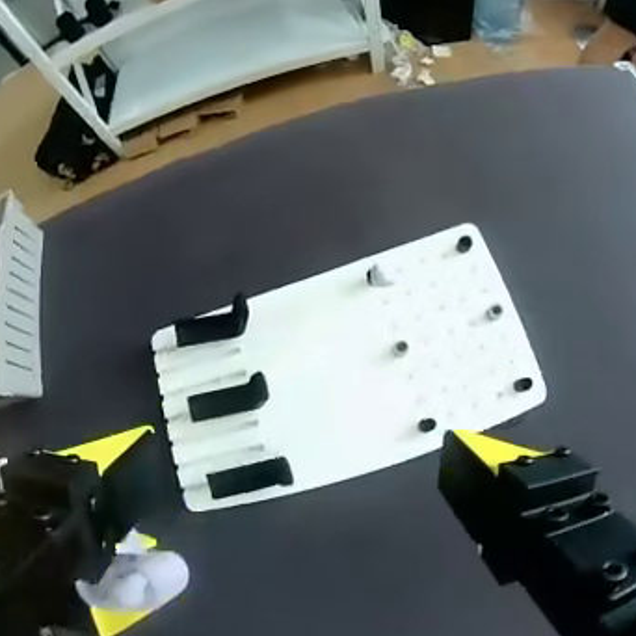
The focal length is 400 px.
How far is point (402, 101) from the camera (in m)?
0.379
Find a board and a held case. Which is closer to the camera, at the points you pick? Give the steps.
Board: at (372, 350), depth ≈ 29.5 cm
Held case: at (144, 575), depth ≈ 11.7 cm
Compare the depths: 11.7 < 29.5
Closer to the camera: held case
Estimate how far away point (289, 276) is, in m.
0.334
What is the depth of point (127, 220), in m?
0.392
